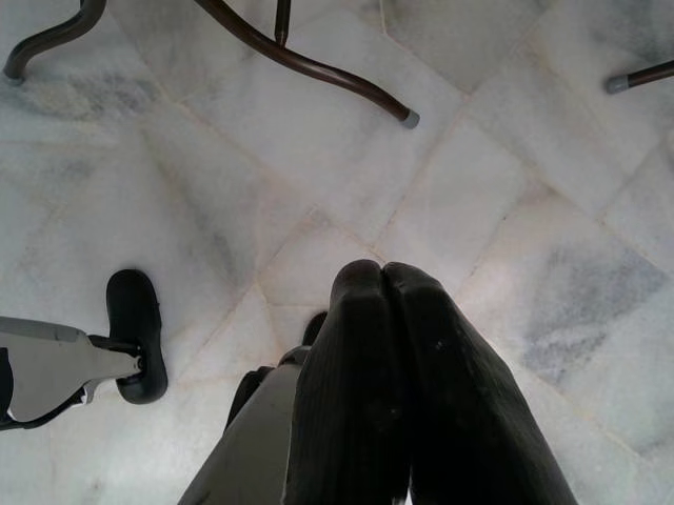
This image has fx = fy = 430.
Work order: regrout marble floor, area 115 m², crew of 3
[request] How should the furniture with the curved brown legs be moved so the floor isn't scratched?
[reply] Lift it clear of the floor instead of dragging it.
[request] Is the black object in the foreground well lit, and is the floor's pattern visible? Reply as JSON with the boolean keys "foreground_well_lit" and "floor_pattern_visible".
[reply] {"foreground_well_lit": false, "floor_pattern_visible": true}
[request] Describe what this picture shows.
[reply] A downward view of a pale marble-like tiled floor, with black gripper fingers in front, a grey and black robotic part at the lower left, and curved brown furniture legs along the top.
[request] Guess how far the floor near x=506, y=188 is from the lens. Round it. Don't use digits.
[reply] Sixty-six centimetres.
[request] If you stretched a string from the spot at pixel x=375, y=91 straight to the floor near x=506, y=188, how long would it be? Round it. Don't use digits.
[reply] Twenty-five centimetres.
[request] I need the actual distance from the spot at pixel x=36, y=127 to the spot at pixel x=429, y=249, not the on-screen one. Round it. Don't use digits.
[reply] Sixty-three centimetres.
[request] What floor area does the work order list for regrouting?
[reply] The work order lists an area of 115 m².
